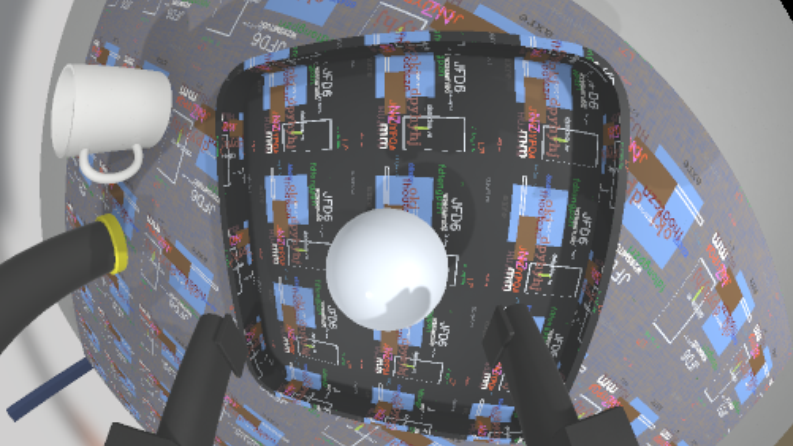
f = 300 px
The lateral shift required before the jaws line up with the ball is 12 millimetres to the right.
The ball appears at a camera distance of 143 millimetres.
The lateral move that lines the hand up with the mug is 221 millimetres to the left.
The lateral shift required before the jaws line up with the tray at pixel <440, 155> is 52 millimetres to the right.
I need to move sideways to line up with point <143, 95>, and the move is 206 millimetres to the left.
